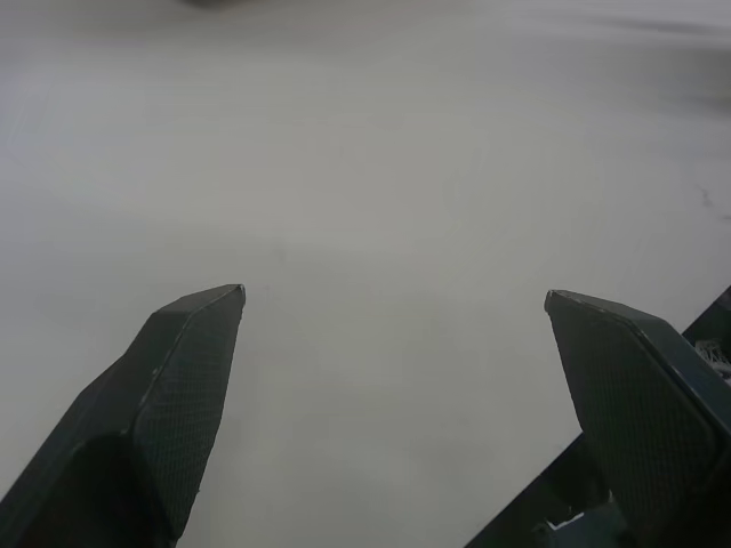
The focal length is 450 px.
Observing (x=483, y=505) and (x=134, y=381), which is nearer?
(x=134, y=381)

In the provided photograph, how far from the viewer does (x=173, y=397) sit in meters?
0.065

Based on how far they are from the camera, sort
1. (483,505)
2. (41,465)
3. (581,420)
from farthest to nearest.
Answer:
1. (483,505)
2. (581,420)
3. (41,465)

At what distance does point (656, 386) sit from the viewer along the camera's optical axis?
0.064 meters

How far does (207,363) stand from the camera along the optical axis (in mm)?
78

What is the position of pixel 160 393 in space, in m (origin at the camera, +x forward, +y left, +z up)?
(0.062, 0.028, -0.016)

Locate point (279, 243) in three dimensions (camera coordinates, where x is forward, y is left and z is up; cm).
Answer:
(16.6, 3.2, 1.2)

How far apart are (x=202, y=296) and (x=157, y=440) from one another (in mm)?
32

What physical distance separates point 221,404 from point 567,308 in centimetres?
7.1

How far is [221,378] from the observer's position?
0.084 m

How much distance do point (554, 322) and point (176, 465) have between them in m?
0.077

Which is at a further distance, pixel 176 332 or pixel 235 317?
pixel 235 317

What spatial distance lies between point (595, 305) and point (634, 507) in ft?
0.114

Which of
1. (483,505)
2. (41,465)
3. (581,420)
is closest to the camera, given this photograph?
(41,465)

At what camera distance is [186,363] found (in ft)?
0.227

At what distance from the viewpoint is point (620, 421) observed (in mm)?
70

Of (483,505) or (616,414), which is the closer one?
(616,414)

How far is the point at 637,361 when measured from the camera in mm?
68

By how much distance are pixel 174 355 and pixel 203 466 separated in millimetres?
22

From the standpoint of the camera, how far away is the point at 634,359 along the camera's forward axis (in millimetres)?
69

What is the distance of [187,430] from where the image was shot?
6.9 centimetres

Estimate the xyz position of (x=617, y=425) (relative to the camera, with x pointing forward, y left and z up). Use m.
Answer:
(0.071, -0.040, -0.024)
